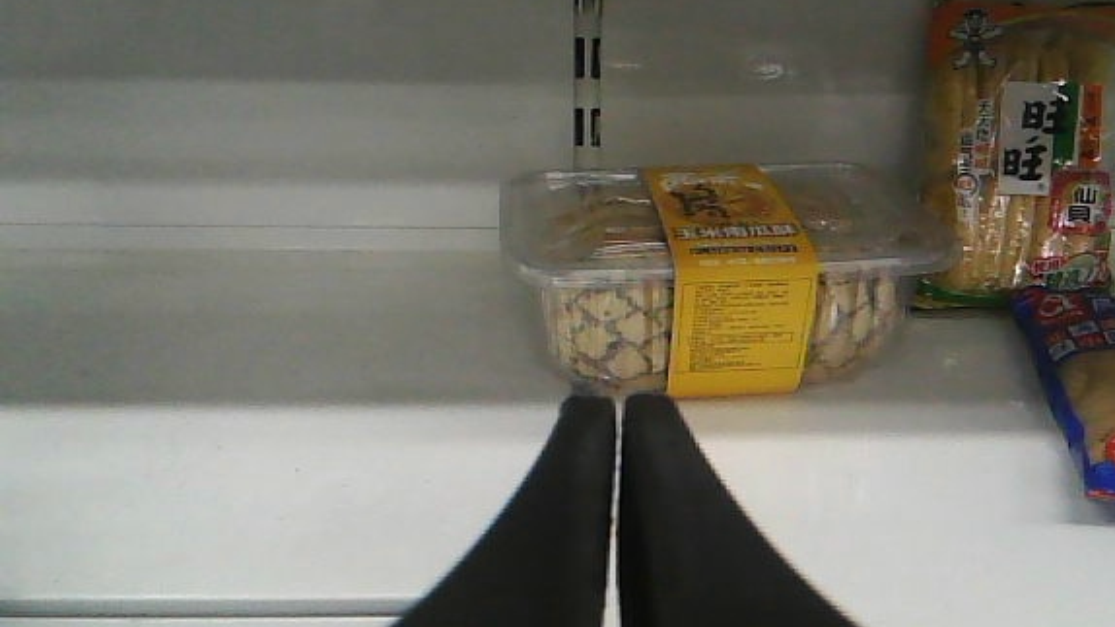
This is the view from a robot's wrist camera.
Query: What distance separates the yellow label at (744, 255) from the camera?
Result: ~47.8 centimeters
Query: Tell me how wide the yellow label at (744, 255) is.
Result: ~7.2 centimeters
